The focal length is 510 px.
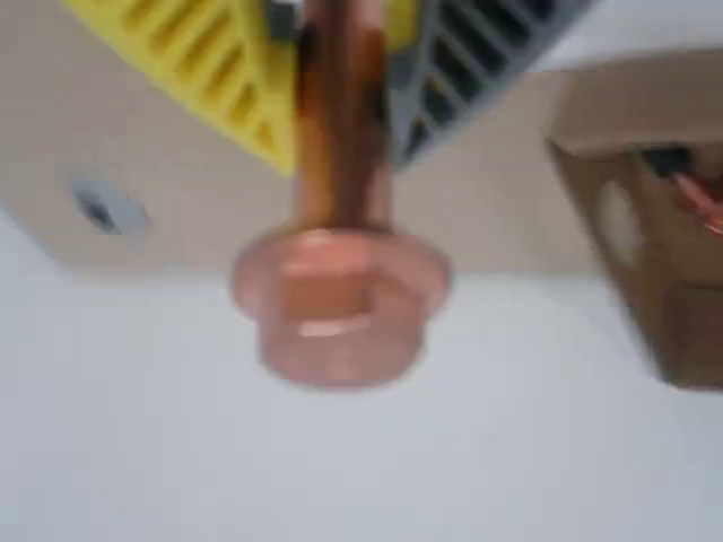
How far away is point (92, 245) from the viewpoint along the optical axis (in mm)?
408
